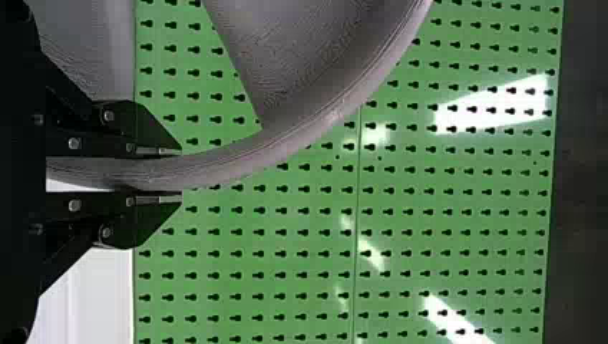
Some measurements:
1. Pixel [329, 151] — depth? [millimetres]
702
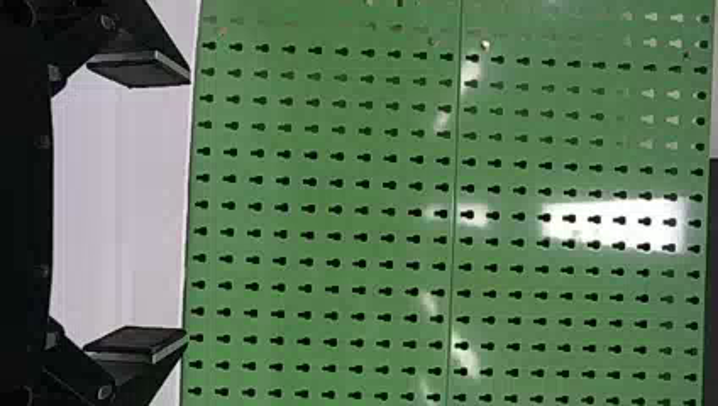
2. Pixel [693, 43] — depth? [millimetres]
701
